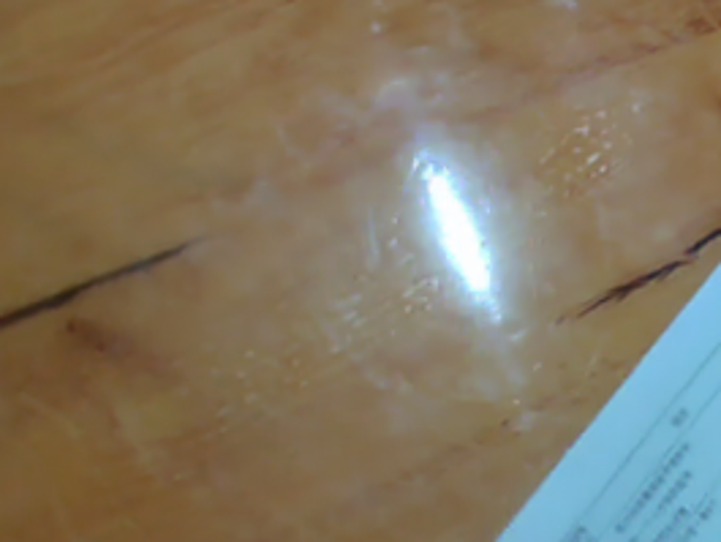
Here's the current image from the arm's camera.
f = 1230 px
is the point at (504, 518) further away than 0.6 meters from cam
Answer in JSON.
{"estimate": false}
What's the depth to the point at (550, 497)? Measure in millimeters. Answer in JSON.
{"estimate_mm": 323}
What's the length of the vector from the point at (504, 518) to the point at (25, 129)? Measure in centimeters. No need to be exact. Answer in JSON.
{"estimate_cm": 17}
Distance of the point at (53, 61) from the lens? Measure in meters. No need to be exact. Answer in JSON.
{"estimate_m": 0.35}
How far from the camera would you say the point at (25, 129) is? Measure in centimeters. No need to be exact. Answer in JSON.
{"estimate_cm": 35}
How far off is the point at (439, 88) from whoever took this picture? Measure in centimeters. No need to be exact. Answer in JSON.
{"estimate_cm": 34}
